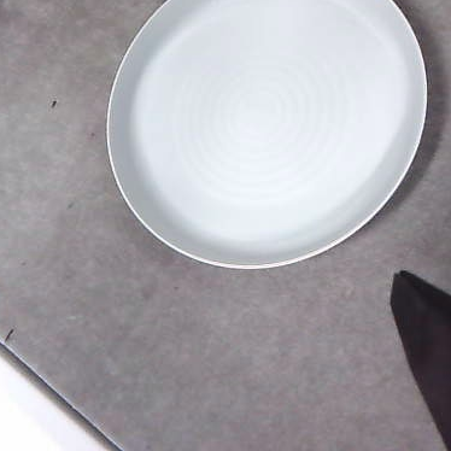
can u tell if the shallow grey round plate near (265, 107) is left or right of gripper right
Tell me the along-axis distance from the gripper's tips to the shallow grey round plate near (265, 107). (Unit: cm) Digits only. 20.5
